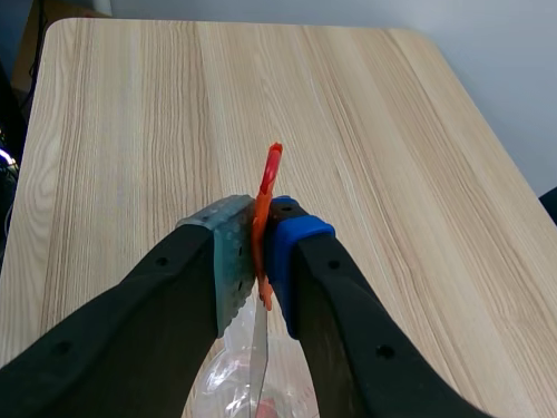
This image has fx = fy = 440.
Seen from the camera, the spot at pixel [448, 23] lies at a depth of 0.714 m.
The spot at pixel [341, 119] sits 0.575 m from the camera.
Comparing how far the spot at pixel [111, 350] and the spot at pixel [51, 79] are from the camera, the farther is the spot at pixel [51, 79].
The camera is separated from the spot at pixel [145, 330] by 0.077 m.
